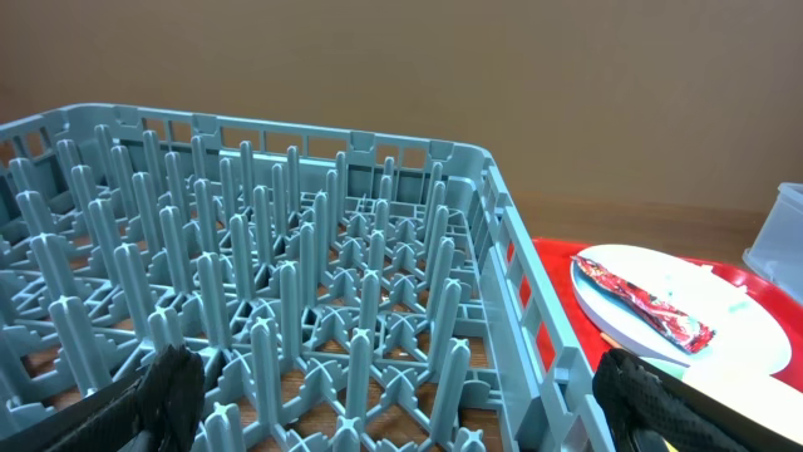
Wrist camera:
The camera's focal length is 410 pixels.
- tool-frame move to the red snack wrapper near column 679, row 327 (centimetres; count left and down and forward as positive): [-25, 17, 21]
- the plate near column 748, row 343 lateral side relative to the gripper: right
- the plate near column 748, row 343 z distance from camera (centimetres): 36
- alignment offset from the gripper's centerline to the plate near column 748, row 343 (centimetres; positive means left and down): [-31, 18]
